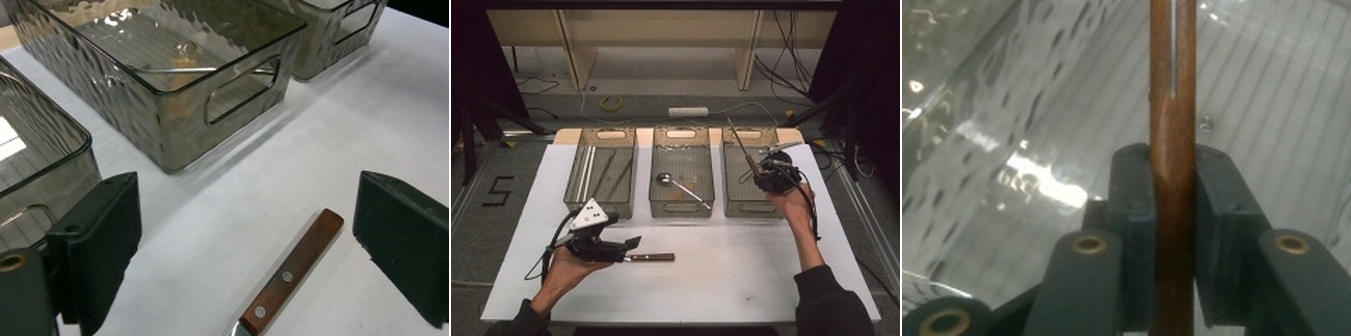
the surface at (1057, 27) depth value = 17.2 cm
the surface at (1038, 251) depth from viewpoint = 18.2 cm
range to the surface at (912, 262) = 15.4 cm
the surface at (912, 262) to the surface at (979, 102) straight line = 6.5 cm
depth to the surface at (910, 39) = 14.8 cm
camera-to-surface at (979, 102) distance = 14.3 cm
